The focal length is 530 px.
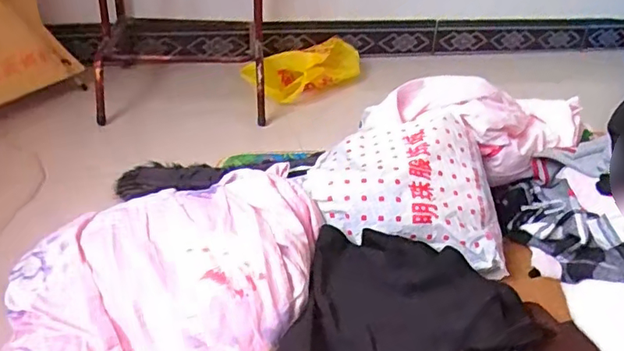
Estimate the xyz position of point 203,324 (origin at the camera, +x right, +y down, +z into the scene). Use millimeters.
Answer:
(-128, 176, 628)

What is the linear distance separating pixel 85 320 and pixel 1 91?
2.623 ft

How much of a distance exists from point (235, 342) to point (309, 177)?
0.319 meters

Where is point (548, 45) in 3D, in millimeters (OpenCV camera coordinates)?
(807, -443, 1816)

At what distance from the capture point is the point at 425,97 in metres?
0.993

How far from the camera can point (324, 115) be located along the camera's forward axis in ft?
4.799

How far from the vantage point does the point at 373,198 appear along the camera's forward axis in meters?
0.799

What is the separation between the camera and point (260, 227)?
2.426 feet

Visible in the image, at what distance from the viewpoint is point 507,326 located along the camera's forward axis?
67.3cm

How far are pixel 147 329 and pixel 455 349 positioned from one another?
0.375m

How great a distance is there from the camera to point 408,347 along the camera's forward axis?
67.1 centimetres

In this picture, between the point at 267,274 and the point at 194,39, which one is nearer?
the point at 267,274

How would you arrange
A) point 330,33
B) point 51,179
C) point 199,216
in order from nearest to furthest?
point 199,216, point 51,179, point 330,33

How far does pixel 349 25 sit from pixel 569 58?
82.9cm

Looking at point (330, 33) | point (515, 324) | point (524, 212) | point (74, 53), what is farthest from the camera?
point (330, 33)

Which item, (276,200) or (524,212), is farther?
(524,212)

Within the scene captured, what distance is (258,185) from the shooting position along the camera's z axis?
820 millimetres

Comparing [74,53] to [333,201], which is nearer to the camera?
[333,201]

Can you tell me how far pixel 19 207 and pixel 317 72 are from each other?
2.421 ft

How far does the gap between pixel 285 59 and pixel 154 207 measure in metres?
0.650

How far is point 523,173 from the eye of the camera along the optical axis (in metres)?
1.016

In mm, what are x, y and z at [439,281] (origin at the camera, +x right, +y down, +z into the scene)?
(180, 150, 752)

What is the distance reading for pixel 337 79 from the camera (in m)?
1.411
